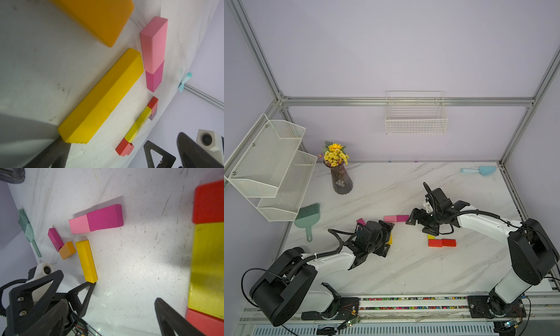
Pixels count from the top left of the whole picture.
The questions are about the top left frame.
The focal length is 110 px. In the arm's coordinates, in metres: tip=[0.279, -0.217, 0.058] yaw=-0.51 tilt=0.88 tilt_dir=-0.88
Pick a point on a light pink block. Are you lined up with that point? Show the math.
Light pink block: at (154, 44)
Going straight down, the gripper lands at: (106, 120)
Error right in the picture ≈ 0.070 m
Error up in the picture ≈ 0.049 m
Picture right, in the arm's axes = (cos(yaw), sin(yaw)) = (cos(-0.51), sin(-0.51)) = (0.873, -0.488)
Picture up, in the arm's axes = (-sin(yaw), cos(yaw)) = (0.488, 0.873)
Move = error right · picture right + error up · picture up = 0.070 · (0.873, -0.488) + 0.049 · (0.488, 0.873) = (0.085, 0.009) m
Goal = tip + move = (0.279, -0.217) + (0.085, 0.009) = (0.364, -0.208) m
Distance to move = √(0.085² + 0.009²) = 0.085 m
Lined up (within 0.02 m)? 0.085 ≥ 0.02, so no
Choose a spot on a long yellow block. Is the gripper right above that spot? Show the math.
Long yellow block: at (102, 96)
Going straight down, the gripper lands at: (106, 120)
Error right in the picture ≈ 0.003 m
Error up in the picture ≈ 0.032 m
Picture right, in the arm's axes = (cos(yaw), sin(yaw)) = (cos(-0.51), sin(-0.51)) = (0.873, -0.488)
Picture up, in the arm's axes = (-sin(yaw), cos(yaw)) = (0.488, 0.873)
Move = error right · picture right + error up · picture up = 0.003 · (0.873, -0.488) + 0.032 · (0.488, 0.873) = (0.018, 0.026) m
Goal = tip + move = (0.279, -0.217) + (0.018, 0.026) = (0.297, -0.191) m
Distance to move = √(0.018² + 0.026²) = 0.032 m
Lined up (within 0.02 m)? 0.032 ≥ 0.02, so no
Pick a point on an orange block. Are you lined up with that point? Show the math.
Orange block: at (90, 9)
Going straight down, the gripper lands at: (106, 120)
Error right in the picture ≈ 0.005 m, ignoring height (the point only appears left of the landing spot because of the viewpoint)
Error up in the picture ≈ 0.090 m
Picture right, in the arm's axes = (cos(yaw), sin(yaw)) = (cos(-0.51), sin(-0.51)) = (0.873, -0.488)
Picture up, in the arm's axes = (-sin(yaw), cos(yaw)) = (0.488, 0.873)
Move = error right · picture right + error up · picture up = 0.005 · (0.873, -0.488) + 0.090 · (0.488, 0.873) = (0.048, 0.076) m
Goal = tip + move = (0.279, -0.217) + (0.048, 0.076) = (0.327, -0.141) m
Distance to move = √(0.048² + 0.076²) = 0.090 m
Lined up (within 0.02 m)? 0.090 ≥ 0.02, so no
